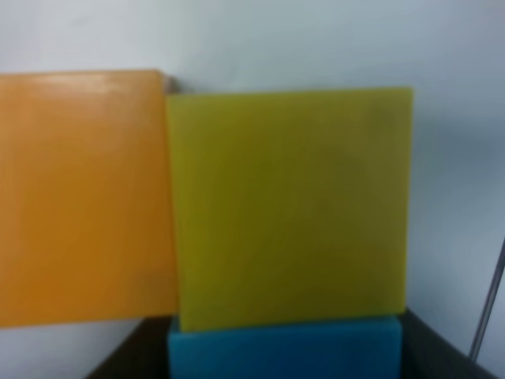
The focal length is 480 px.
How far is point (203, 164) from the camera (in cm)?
8.4
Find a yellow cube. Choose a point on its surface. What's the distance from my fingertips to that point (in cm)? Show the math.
Where the fingertips would meet: pixel (264, 309), depth ≈ 12.0 cm
Yellow cube: pixel (289, 181), depth ≈ 8.7 cm
Ahead = object depth − fingertip depth = 8.7 − 12.0 = -3.3 cm
Right of the fingertips ≈ 0.4 cm
Down from the fingertips ≈ -3.1 cm
Total distance = √(ahead² + right² + down²) = √((-3.3)² + 0.4² + (-3.1)²) = 4.5 cm
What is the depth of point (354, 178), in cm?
8.8
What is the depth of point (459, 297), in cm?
10.6
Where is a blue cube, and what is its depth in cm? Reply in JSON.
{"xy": [358, 349], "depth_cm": 9.4}
